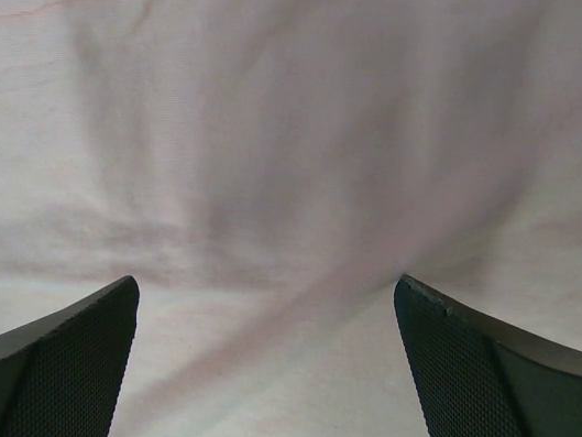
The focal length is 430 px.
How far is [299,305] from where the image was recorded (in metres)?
0.177

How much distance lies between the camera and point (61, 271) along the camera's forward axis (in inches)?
7.89

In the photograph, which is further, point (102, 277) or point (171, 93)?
point (102, 277)

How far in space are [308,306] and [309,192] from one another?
0.049 m

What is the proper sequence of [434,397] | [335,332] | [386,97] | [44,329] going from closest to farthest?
[44,329] < [434,397] < [386,97] < [335,332]

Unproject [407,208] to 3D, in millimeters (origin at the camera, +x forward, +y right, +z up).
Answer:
(153, 41, 3)

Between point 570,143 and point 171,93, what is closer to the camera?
point 570,143

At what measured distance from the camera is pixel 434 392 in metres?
0.116

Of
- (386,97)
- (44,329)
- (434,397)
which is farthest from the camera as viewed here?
(386,97)

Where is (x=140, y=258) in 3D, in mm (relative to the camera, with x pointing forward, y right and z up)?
(187, -67, -18)

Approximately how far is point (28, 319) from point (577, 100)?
0.844 feet

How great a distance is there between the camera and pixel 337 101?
0.146 meters

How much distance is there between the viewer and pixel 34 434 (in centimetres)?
8.0

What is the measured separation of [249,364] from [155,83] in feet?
0.417

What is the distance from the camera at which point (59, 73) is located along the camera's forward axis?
0.164 meters

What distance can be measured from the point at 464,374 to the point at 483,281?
2.62 inches

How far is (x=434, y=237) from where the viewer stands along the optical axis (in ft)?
0.506

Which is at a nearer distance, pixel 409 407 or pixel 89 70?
pixel 89 70

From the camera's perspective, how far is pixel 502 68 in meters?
0.132

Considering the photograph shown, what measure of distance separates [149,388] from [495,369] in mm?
182

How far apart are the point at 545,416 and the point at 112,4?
0.172 meters

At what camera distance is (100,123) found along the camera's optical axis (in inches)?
6.61

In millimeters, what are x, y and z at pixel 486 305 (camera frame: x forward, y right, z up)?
(159, 72, -32)
